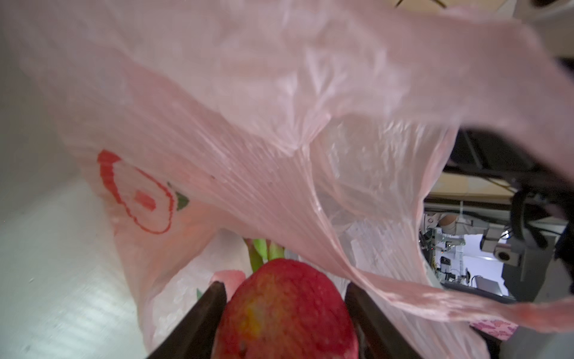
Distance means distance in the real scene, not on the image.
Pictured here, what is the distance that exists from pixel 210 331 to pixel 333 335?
0.047 metres

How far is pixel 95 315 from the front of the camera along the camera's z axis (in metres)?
0.153

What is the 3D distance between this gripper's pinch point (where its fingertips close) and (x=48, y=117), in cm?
18.1

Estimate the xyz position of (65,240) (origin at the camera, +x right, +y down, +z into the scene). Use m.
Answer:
(-0.155, 0.040, 0.140)

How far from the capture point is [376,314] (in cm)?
7.1

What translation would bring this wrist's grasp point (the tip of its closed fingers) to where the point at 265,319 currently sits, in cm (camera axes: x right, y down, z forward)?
(-0.7, -0.4, -2.2)

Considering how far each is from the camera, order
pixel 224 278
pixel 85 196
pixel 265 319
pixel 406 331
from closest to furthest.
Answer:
pixel 265 319, pixel 406 331, pixel 85 196, pixel 224 278

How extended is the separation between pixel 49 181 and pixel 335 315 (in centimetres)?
19.2

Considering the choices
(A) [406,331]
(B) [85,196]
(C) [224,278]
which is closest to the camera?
(A) [406,331]

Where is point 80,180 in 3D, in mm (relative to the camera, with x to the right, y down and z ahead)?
(-149, 1, 145)

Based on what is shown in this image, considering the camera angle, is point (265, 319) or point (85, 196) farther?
point (85, 196)

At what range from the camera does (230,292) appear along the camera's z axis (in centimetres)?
19.3

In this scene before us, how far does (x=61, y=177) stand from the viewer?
0.452ft

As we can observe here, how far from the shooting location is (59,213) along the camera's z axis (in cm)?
13.8

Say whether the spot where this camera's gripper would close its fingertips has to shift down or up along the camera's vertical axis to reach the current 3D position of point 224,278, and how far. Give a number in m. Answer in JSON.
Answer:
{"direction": "down", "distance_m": 0.045}

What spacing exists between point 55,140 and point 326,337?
196 mm

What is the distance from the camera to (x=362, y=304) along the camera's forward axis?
7.6 centimetres

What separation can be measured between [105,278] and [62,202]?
0.062 metres

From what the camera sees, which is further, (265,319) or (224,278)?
(224,278)

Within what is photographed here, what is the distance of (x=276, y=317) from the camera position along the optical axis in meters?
0.072

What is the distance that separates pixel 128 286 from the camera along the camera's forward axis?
16.8cm

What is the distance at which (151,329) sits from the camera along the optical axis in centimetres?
17.5

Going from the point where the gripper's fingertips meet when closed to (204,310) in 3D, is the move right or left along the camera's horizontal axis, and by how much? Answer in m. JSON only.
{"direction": "left", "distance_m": 0.029}

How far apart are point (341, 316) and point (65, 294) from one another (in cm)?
19.0

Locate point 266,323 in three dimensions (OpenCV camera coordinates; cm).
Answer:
(-0.7, 4.8, 7.1)
